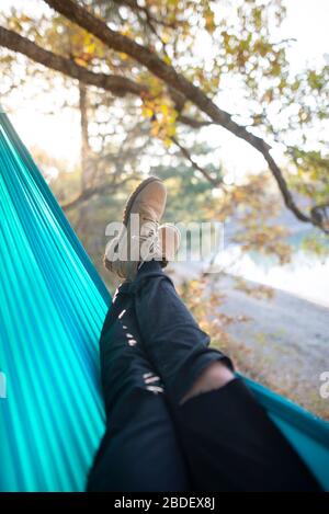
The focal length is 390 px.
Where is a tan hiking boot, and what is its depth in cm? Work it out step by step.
Position in the image: (143, 232)
Endpoints: (126, 280), (160, 180)
Size in pixels = √((160 - 126)² + (280 - 180)²) = 106 px
Real size ≈ 26.0 cm
Distance = focal length × real size / size in pixels = 390 × 26.0 / 106 = 95.7 cm
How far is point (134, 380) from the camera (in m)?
0.55
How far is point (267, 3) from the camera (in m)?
1.36
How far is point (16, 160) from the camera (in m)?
1.02
